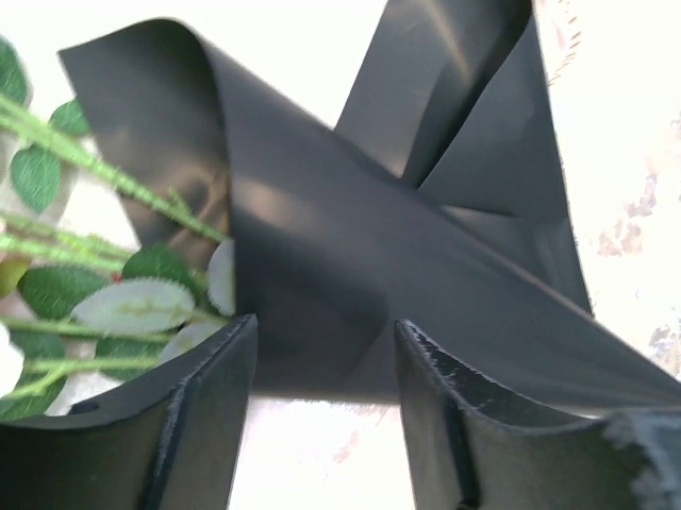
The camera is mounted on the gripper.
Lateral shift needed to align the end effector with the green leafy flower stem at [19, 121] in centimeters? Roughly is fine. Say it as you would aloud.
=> thirteen centimetres left
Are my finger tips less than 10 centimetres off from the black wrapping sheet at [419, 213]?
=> yes
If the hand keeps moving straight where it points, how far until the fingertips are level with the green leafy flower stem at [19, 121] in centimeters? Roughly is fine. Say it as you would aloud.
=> eight centimetres
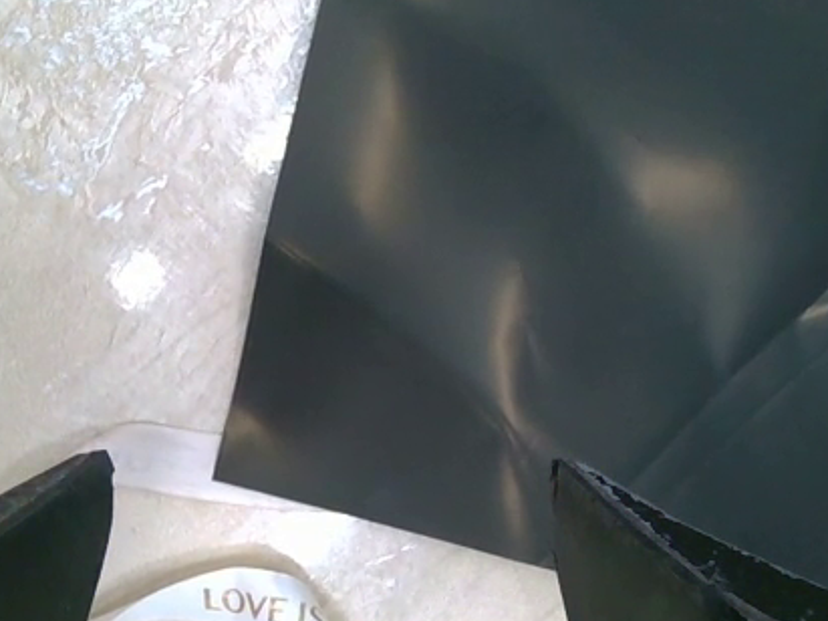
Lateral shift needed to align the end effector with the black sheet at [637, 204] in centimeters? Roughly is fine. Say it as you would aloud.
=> eleven centimetres right
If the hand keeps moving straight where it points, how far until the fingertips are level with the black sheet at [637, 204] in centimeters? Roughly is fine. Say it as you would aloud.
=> sixteen centimetres
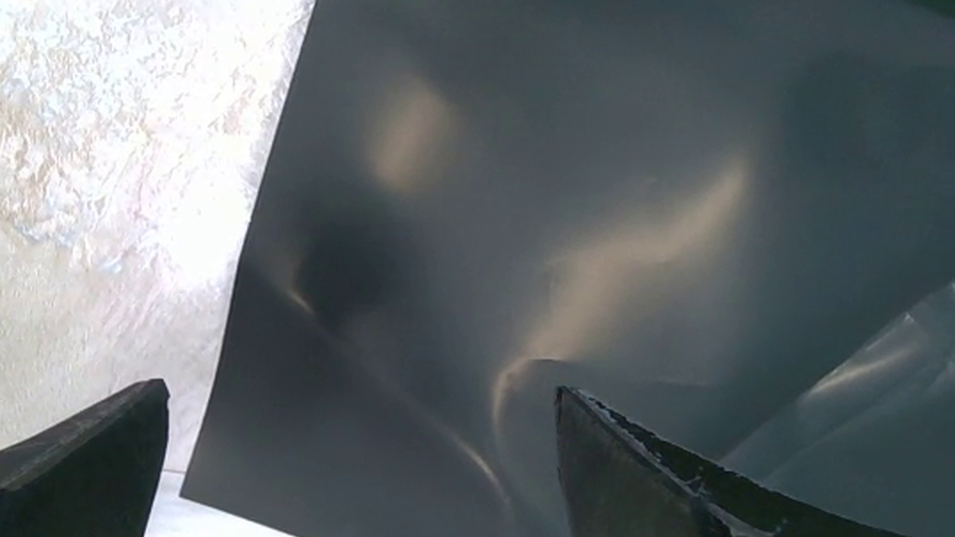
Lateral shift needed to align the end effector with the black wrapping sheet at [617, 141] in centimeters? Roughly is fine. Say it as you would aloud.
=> nine centimetres right
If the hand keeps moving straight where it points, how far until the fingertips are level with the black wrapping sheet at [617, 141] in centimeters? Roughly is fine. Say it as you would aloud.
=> twelve centimetres
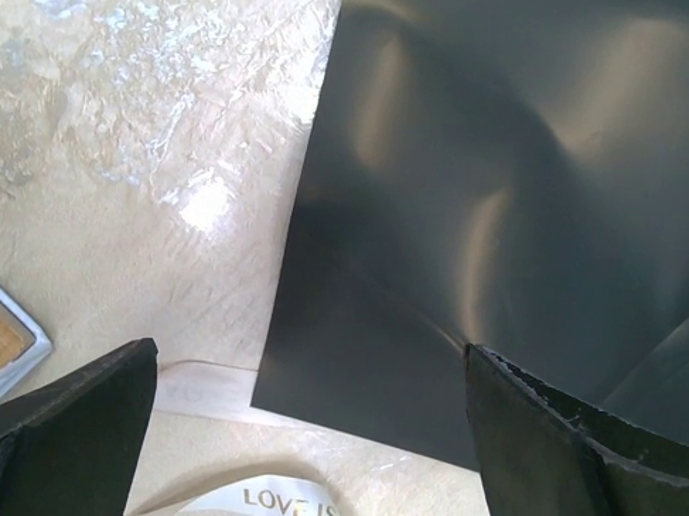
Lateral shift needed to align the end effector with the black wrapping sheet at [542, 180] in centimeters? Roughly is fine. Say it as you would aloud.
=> ten centimetres right
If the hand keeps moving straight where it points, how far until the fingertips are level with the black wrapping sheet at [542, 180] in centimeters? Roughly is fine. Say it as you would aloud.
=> eleven centimetres
